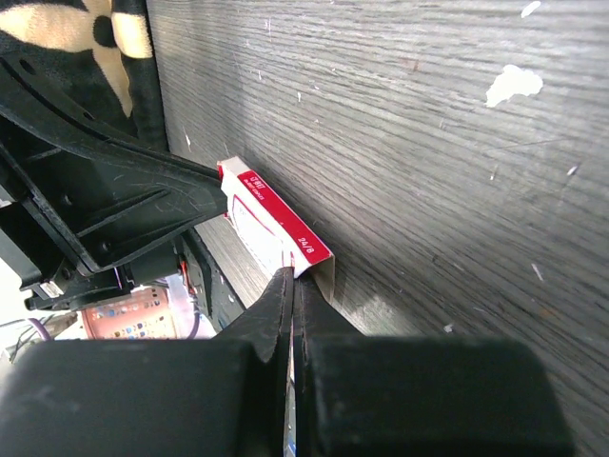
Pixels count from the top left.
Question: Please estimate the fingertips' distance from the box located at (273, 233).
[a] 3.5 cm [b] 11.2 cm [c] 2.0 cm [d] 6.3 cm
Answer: c

